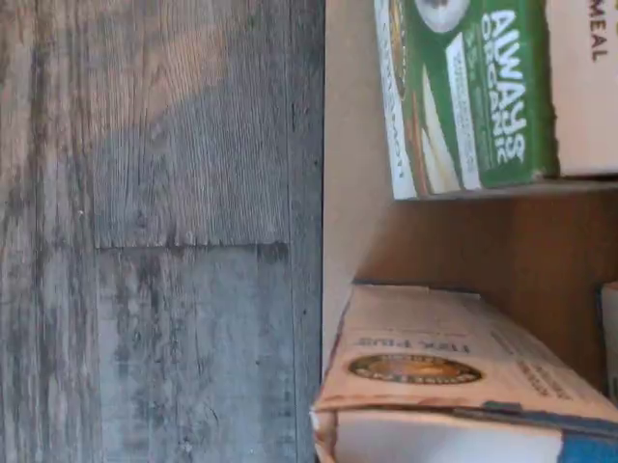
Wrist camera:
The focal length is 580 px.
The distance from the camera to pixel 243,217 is 390 mm.
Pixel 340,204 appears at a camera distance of 309 mm.
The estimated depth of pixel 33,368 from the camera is 401 mm.
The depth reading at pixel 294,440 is 395 mm.
